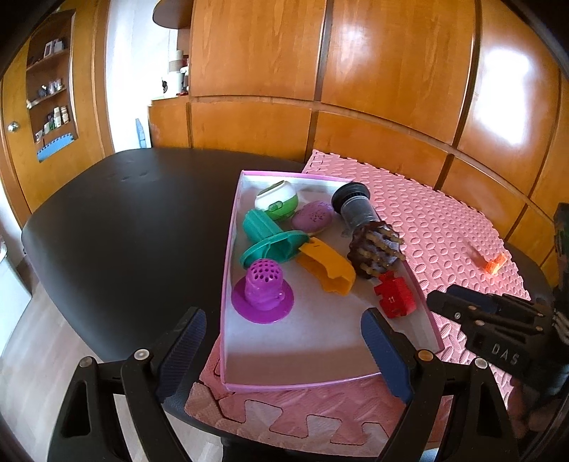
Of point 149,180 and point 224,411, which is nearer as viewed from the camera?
point 224,411

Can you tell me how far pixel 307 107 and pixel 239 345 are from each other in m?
0.540

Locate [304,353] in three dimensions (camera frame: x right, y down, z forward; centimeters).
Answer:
(1.8, 8.6, 16.4)

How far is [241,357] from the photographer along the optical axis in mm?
155

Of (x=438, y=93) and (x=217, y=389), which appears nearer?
(x=217, y=389)

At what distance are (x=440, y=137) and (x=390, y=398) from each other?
579 mm

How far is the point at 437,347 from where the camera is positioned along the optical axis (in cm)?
14.8

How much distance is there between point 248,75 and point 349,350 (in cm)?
62.1

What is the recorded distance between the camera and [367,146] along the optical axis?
0.492 metres

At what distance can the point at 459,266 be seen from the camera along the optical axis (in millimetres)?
275

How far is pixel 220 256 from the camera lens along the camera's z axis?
26.1 cm

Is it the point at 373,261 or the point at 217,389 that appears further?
the point at 373,261

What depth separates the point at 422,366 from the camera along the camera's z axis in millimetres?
60

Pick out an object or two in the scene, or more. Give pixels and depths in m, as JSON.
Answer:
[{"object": "tabletop", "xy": [125, 220], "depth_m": 0.312}, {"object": "foam mat", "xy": [445, 227], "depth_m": 0.351}, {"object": "pink-rimmed tray", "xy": [228, 270], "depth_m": 0.187}, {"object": "jar", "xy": [356, 206], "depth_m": 0.262}, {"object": "perforated cup", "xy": [263, 290], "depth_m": 0.168}, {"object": "spiked ball", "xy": [377, 251], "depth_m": 0.209}]

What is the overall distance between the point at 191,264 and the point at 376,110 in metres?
0.519

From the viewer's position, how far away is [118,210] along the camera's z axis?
337mm

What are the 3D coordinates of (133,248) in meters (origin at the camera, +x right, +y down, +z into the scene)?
(-0.216, 0.001, 0.263)

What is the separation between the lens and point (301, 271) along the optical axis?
22.8 cm
